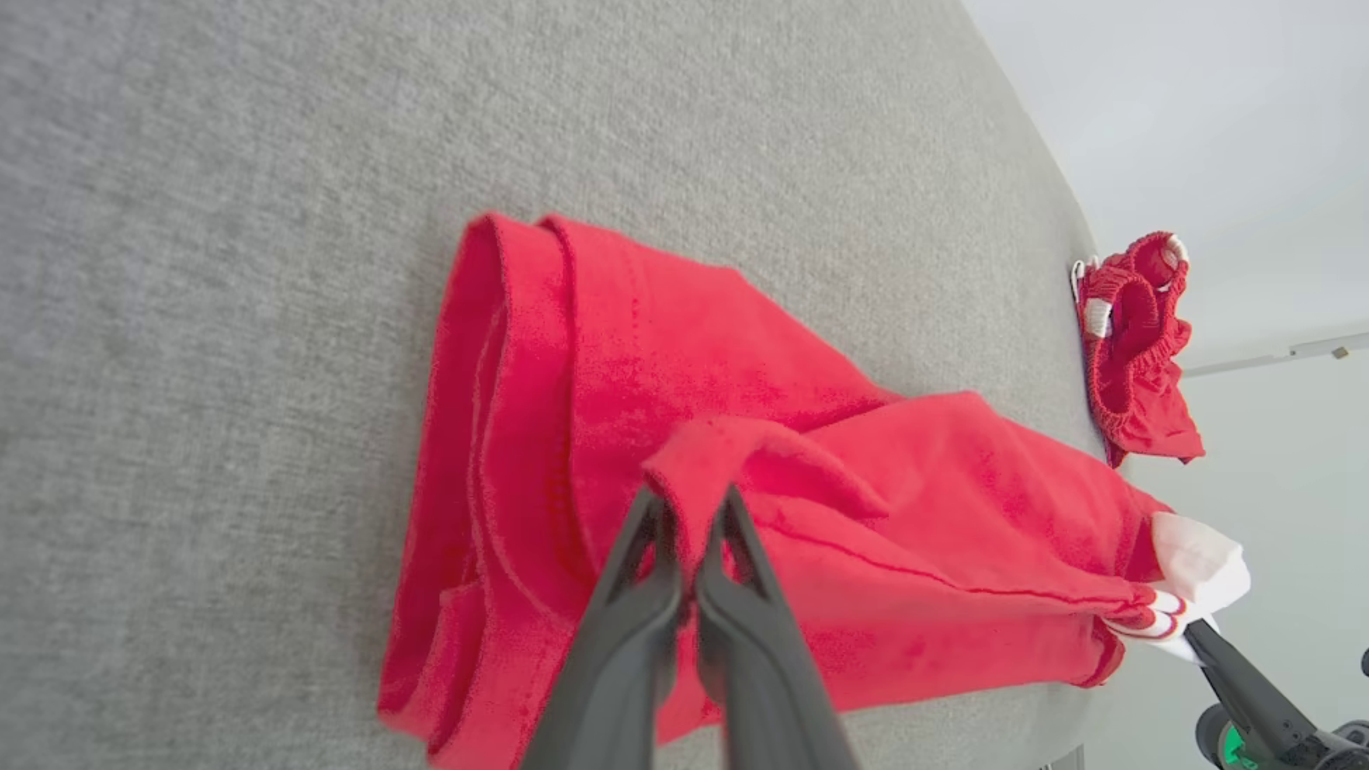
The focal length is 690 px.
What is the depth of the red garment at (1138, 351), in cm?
47.3
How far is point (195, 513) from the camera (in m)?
0.096
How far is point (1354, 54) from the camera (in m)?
0.585
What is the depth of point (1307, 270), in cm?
90.3
